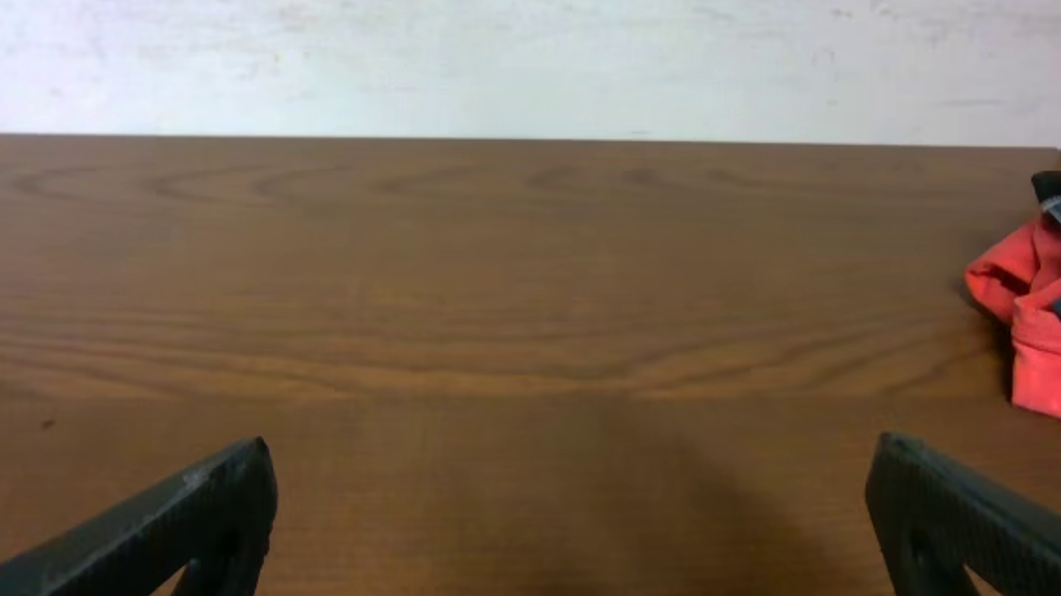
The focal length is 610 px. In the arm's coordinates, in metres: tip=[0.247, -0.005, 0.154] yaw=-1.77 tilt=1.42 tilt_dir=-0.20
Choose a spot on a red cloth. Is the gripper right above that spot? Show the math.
Red cloth: pixel (1032, 268)
Spot straight below the gripper: below the picture
Error right in the picture ~ 0.280 m
Error up in the picture ~ 0.244 m
Picture right, in the arm's axes = (cos(yaw), sin(yaw)) = (cos(-1.77), sin(-1.77)) = (-0.198, -0.980)
Picture up, in the arm's axes = (-sin(yaw), cos(yaw)) = (0.980, -0.198)
Move = error right * picture right + error up * picture up = 0.280 * (-0.198, -0.980) + 0.244 * (0.980, -0.198) = (0.184, -0.323) m
Goal = tip + move = (0.247, -0.005) + (0.184, -0.323) = (0.431, -0.328) m
Length of the move = sqrt(0.184**2 + (-0.323)**2) = 0.372 m
Lined up (within 0.02 m)? 0.372 >= 0.02, so no
